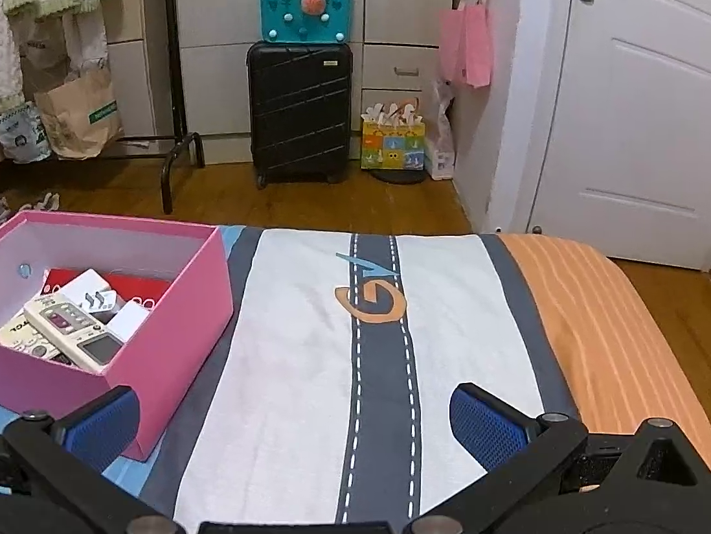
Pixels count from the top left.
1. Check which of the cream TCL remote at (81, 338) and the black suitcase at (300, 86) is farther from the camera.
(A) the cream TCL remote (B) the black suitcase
B
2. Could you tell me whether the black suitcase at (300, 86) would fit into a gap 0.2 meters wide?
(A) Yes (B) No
B
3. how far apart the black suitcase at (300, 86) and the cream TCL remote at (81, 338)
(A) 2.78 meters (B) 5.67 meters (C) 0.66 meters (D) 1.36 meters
D
